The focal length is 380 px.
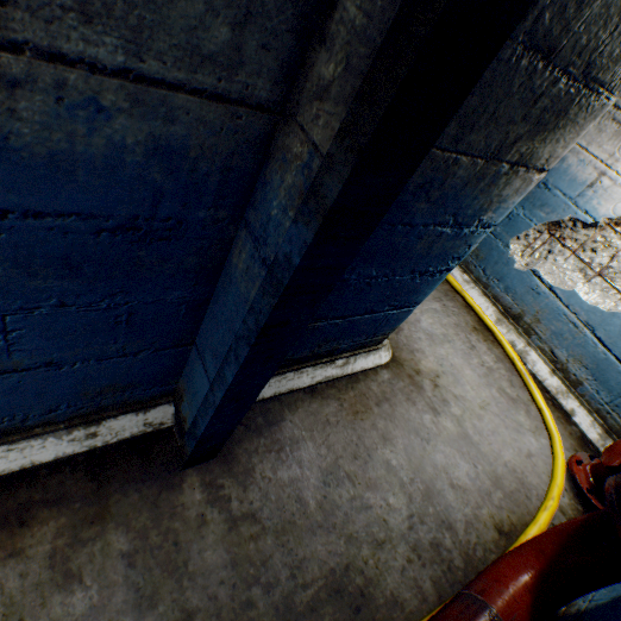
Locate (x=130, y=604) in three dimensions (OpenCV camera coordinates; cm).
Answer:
(-69, 111, 143)

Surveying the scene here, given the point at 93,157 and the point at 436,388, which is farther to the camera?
the point at 436,388

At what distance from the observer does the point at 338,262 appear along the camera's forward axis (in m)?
0.96

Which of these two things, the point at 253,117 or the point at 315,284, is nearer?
the point at 253,117

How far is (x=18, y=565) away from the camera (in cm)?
136

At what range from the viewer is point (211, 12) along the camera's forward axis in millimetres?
679

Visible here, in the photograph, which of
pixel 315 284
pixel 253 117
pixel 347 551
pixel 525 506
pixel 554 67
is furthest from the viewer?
pixel 525 506

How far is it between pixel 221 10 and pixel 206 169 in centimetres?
33

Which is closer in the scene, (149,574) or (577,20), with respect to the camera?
(577,20)

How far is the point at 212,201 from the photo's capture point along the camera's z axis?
1.02 metres

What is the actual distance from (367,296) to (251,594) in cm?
144

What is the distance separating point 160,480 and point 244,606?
63 centimetres

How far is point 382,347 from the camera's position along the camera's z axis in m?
2.80

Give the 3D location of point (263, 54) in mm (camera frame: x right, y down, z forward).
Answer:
(-99, -531, 781)

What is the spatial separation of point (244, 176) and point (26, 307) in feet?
2.25

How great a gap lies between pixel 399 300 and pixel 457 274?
226 cm

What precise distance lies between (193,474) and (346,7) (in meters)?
1.86

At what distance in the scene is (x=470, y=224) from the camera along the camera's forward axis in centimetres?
188

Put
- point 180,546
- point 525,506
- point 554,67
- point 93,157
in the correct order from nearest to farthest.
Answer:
1. point 93,157
2. point 554,67
3. point 180,546
4. point 525,506

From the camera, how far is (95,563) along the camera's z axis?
4.79ft

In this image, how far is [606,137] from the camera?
312 cm

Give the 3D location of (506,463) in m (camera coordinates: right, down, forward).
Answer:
(1.40, 1.10, 2.79)

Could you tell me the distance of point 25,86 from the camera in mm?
634
